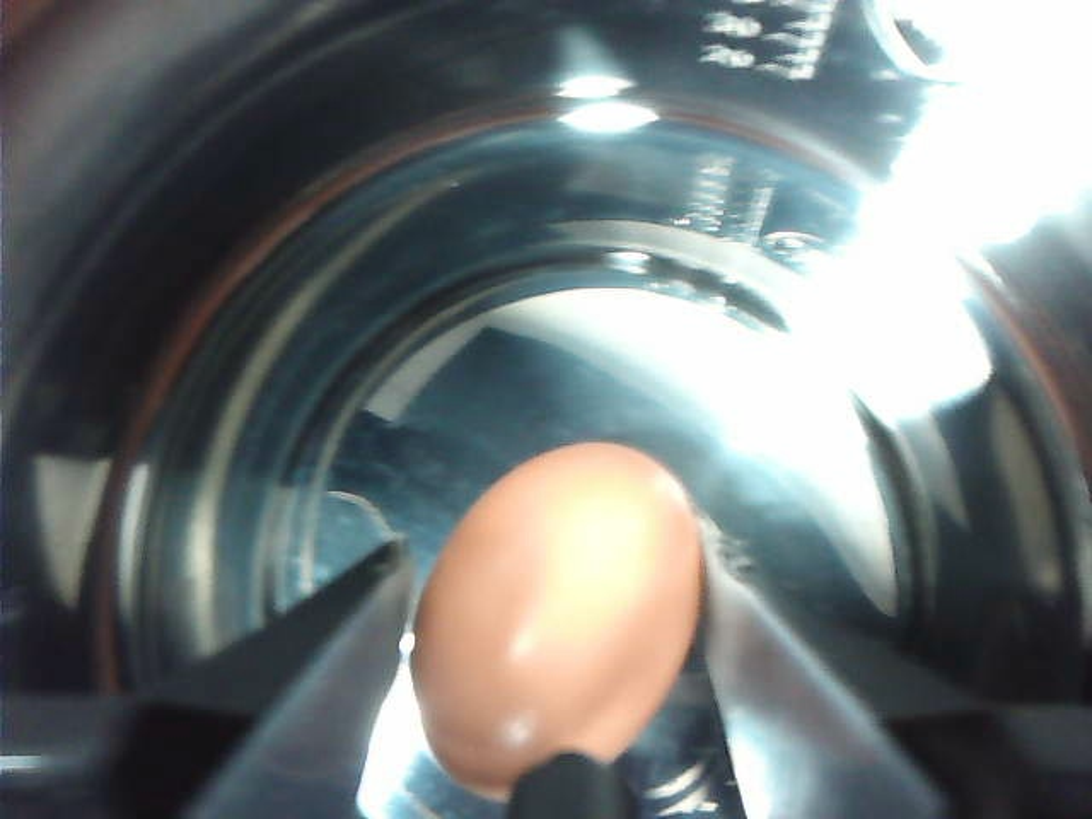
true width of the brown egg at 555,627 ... 0.04 m
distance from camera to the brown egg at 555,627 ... 0.10 m
